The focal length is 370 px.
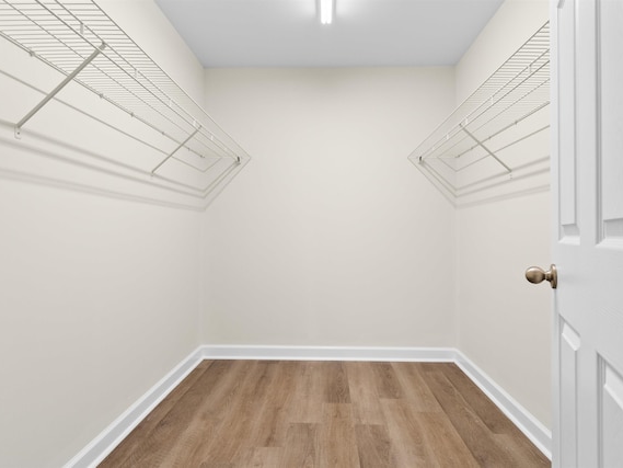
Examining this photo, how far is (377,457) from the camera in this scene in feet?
5.26

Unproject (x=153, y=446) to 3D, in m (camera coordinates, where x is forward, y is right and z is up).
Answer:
(1.72, -0.72, -0.97)

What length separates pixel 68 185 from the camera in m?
1.45

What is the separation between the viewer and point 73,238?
1.48 m

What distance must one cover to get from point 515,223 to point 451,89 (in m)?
1.42

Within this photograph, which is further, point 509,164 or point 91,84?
point 509,164

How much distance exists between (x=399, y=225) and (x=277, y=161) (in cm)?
109

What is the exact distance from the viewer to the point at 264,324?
2984mm

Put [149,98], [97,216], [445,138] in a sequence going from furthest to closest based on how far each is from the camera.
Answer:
1. [445,138]
2. [149,98]
3. [97,216]

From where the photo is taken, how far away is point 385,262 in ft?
9.62

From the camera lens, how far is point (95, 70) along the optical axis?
1.58 metres

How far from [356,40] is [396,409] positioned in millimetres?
2354

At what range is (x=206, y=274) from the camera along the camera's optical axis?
3.02 metres

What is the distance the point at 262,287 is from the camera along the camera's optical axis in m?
2.98

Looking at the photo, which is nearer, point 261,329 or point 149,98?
point 149,98

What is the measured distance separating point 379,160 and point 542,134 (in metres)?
1.32

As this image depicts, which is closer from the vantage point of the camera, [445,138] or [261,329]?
[445,138]

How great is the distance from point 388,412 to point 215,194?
6.60ft

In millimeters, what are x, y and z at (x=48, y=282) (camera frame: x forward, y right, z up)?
(1359, -944, -173)

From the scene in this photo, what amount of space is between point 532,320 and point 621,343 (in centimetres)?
145

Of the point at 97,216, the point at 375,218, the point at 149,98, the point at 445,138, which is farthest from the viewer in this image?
the point at 375,218

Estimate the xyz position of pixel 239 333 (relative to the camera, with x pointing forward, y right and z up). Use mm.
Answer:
(3000, -579, -800)

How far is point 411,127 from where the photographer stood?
292cm
